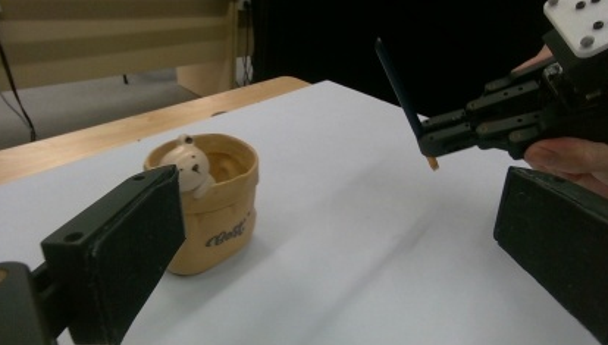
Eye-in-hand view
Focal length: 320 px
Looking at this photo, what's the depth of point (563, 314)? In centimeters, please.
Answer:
The camera is 24.7 cm from point (563, 314).
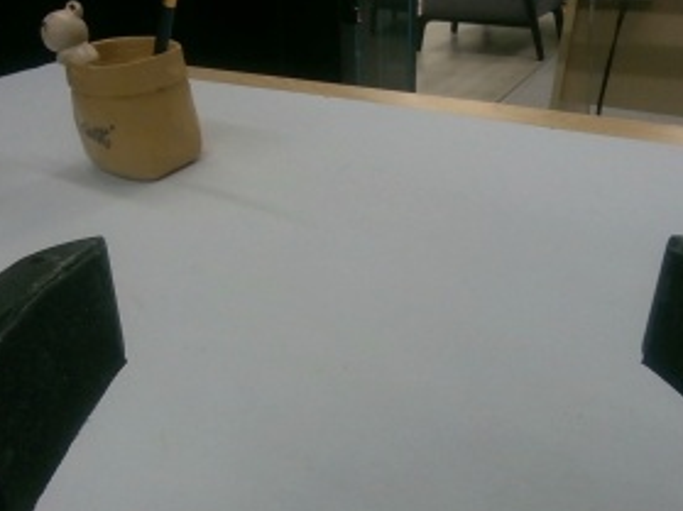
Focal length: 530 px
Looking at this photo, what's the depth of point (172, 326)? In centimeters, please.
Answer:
The camera is 23.4 cm from point (172, 326).
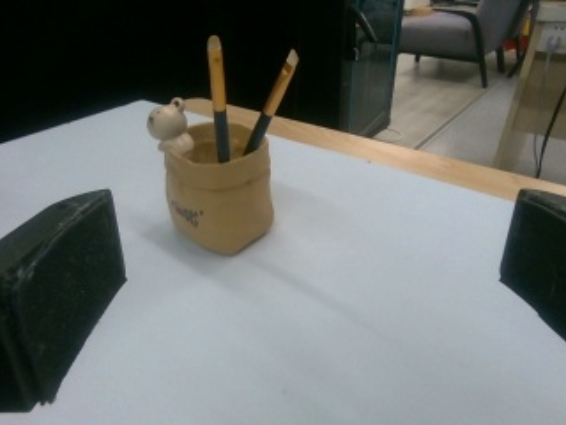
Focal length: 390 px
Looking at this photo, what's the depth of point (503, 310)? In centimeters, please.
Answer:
The camera is 23.6 cm from point (503, 310).
